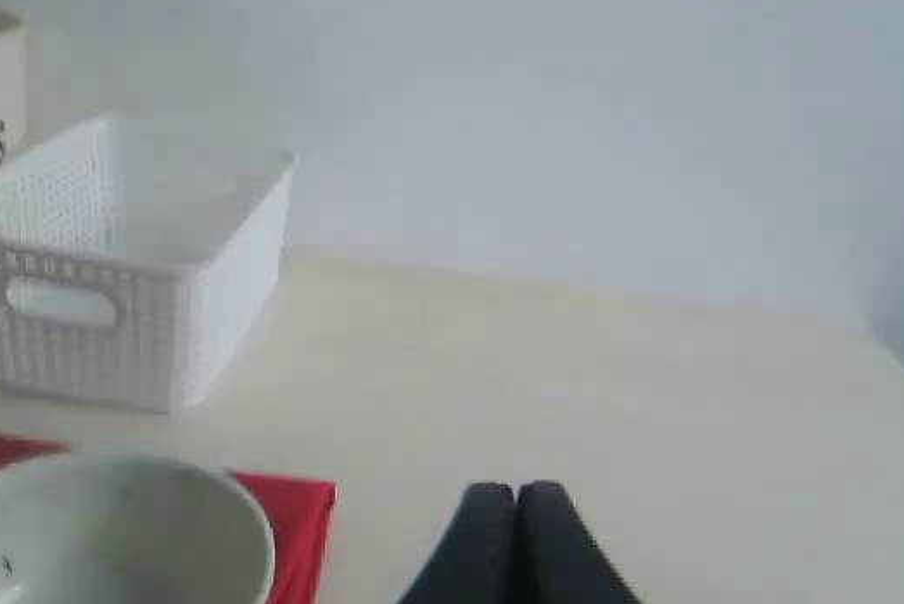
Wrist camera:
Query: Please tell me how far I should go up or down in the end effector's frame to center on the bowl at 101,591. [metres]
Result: down 0.154
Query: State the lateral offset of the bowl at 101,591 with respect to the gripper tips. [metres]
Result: left 0.161
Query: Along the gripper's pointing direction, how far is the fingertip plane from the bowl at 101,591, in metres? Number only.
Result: 0.182
